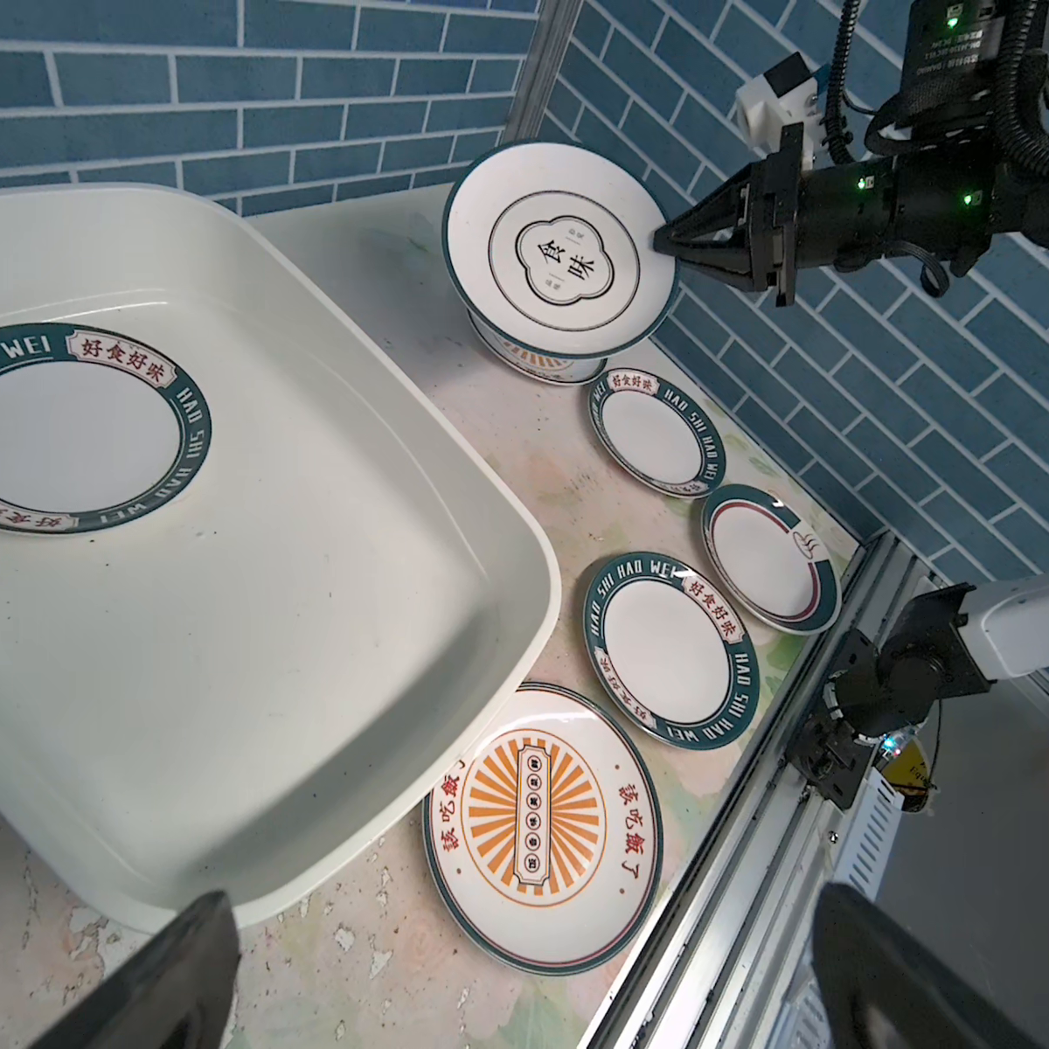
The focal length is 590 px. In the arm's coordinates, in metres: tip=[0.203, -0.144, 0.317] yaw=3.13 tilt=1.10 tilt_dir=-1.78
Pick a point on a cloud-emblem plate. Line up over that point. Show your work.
Cloud-emblem plate: pixel (559, 251)
Spot straight below the gripper: (321, 976)
Error right in the picture ≈ 0.076 m
Error up in the picture ≈ 0.418 m
Picture right, in the arm's axes = (cos(yaw), sin(yaw)) = (cos(3.13), sin(3.13)) = (-1.000, 0.012)
Picture up, in the arm's axes = (-sin(yaw), cos(yaw)) = (-0.012, -1.000)
Move = error right × picture right + error up × picture up = 0.076 × (-1.000, 0.012) + 0.418 × (-0.012, -1.000) = (-0.081, -0.417) m
New position = tip + move = (0.203, -0.144) + (-0.081, -0.417) = (0.122, -0.561) m
Distance to move = √((-0.081)² + (-0.417)²) = 0.425 m
Lined up before the move (within 0.02 m)? 0.425 ≥ 0.02, so no
